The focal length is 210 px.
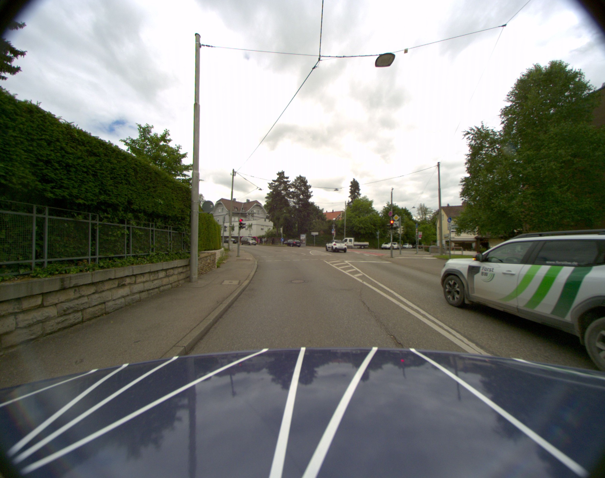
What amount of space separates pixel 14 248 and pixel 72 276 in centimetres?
84

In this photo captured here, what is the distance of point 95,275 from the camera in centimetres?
388

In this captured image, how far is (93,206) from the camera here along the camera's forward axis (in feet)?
12.2

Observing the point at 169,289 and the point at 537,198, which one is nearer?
the point at 169,289

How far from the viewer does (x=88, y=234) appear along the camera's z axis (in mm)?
3879

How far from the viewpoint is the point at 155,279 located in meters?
5.44

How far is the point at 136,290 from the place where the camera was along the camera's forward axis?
15.6ft

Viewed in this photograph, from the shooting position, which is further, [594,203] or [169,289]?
[594,203]

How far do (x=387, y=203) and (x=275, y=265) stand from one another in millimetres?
47490

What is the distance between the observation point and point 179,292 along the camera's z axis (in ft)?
20.8

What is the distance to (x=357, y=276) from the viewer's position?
923 cm

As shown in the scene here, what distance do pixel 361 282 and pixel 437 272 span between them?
5.42 m

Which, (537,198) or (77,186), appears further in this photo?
(537,198)

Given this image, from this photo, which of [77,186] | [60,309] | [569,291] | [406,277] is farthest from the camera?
[406,277]

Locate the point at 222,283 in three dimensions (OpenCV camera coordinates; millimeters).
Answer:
(-2934, 1525, 7637)

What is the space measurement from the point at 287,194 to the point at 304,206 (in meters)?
5.06

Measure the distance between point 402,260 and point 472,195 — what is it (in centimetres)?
608

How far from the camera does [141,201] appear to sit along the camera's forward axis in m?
4.94

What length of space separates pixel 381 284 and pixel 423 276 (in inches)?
136

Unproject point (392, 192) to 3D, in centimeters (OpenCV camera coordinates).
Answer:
(760, -420, 1827)

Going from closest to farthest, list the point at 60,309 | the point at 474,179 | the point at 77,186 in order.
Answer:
1. the point at 60,309
2. the point at 77,186
3. the point at 474,179

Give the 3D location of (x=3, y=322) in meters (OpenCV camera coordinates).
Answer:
(-3.61, 0.97, 2.55)

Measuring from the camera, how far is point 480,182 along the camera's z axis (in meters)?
12.0
